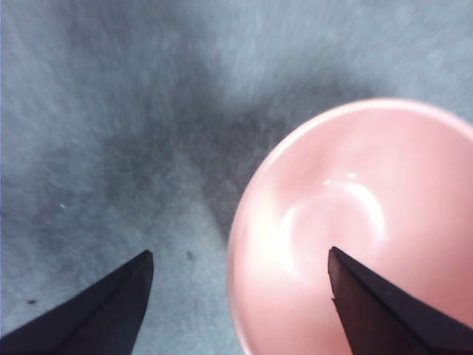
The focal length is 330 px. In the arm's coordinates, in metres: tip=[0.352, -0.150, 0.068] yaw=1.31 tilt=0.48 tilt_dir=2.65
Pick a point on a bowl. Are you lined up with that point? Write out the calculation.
Bowl: at (370, 180)
Where the gripper would land: (244, 258)
Gap right in the picture ≈ 0.064 m
Gap up in the picture ≈ 0.033 m
Picture right, in the arm's axes = (cos(yaw), sin(yaw)) = (cos(1.31), sin(1.31)) = (0.258, 0.966)
Picture up, in the arm's axes = (-sin(yaw), cos(yaw)) = (-0.966, 0.258)
Move = gap right × picture right + gap up × picture up = 0.064 × (0.258, 0.966) + 0.033 × (-0.966, 0.258) = (-0.015, 0.070) m
Target = tip + move = (0.352, -0.150) + (-0.015, 0.070) = (0.337, -0.080) m
Distance to move = √((-0.015)² + 0.070²) = 0.072 m
Lined up (within 0.02 m)? 0.072 ≥ 0.02, so no
